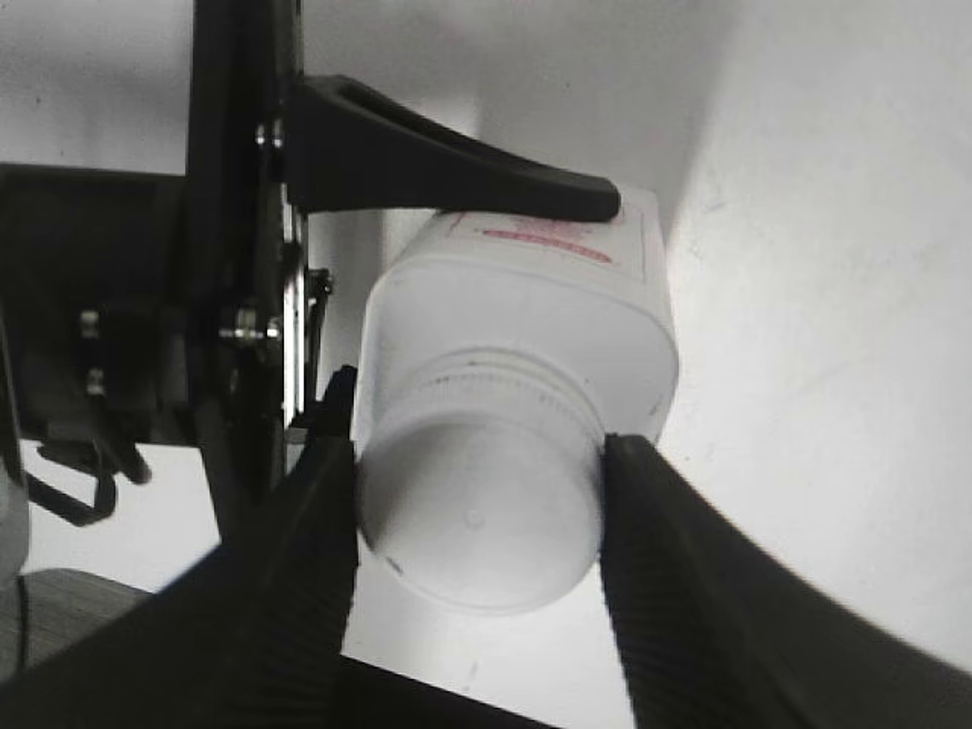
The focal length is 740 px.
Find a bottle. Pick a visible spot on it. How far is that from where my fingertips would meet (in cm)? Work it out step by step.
Where the fingertips would meet: pixel (482, 493), depth ≈ 12.1 cm
Bottle: pixel (518, 340), depth ≈ 13.2 cm
Forward = object depth - fingertip depth = 13.2 - 12.1 = 1.1 cm
Right of the fingertips ≈ 0.6 cm
Down from the fingertips ≈ -2.5 cm
Total distance = sqrt(forward^2 + right^2 + down^2) = sqrt(1.1^2 + 0.6^2 + (-2.5)^2) = 2.8 cm
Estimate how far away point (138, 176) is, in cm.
15.7
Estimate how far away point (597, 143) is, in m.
0.209
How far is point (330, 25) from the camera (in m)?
0.212
